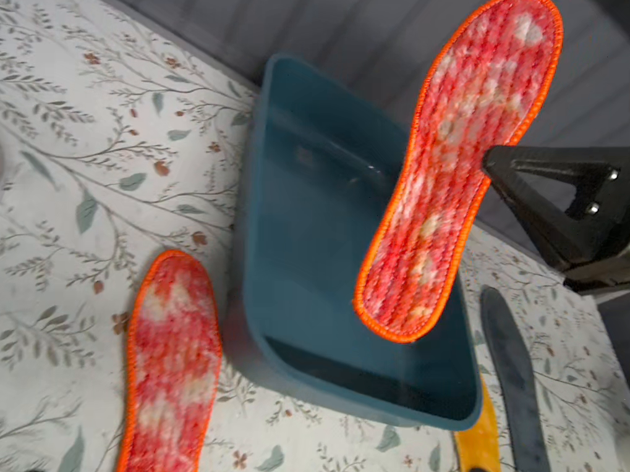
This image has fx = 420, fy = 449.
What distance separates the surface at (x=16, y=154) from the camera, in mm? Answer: 292 millimeters
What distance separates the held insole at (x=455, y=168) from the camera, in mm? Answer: 283 millimeters
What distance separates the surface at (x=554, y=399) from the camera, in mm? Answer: 602 millimeters
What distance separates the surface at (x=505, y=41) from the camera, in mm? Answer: 297 millimeters
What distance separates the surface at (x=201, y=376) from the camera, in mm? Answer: 296 millimeters
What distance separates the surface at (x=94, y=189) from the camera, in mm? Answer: 321 millimeters
